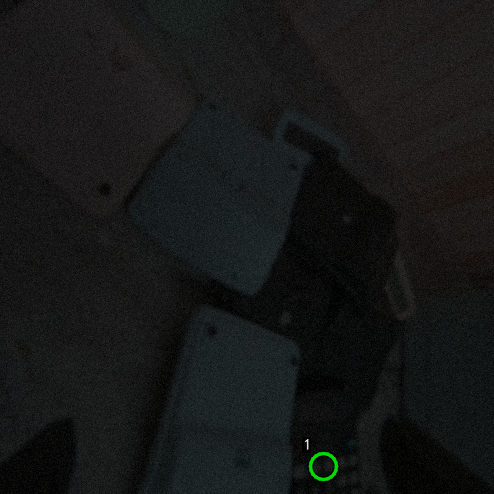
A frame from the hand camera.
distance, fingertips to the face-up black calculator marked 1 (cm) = 25.8
